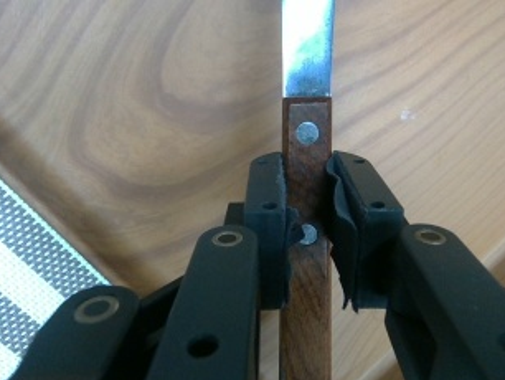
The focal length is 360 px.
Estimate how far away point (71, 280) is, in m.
0.11
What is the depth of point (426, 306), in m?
0.06
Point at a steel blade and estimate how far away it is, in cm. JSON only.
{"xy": [307, 43], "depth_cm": 9.3}
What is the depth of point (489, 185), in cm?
15.3
